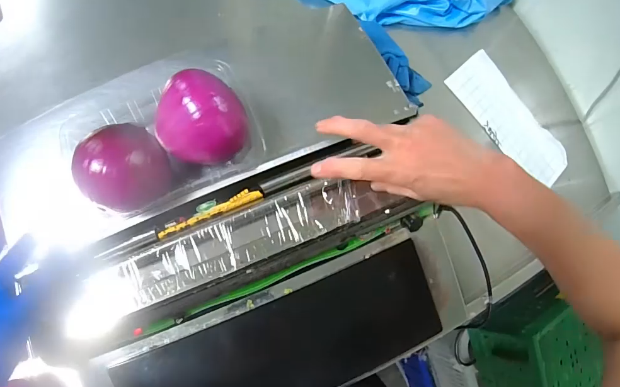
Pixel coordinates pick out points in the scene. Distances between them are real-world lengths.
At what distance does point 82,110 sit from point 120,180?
5.89 inches

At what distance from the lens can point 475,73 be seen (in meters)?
0.671

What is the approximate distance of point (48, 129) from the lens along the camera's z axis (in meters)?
0.361

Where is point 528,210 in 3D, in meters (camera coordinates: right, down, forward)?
(0.197, 0.008, 0.309)

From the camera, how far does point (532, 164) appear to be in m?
0.647

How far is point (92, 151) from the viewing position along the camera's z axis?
0.953 feet

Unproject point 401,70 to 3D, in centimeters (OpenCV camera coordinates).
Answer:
(14.5, -19.1, 57.1)

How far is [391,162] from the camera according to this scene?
0.335m

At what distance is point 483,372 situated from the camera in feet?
2.457

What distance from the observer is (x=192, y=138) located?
1.018 ft

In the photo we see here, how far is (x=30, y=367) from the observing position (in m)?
0.410

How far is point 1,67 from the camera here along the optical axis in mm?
548

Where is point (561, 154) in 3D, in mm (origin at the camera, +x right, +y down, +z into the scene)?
(505, -94, 654)

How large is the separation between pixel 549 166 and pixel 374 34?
1.337 feet
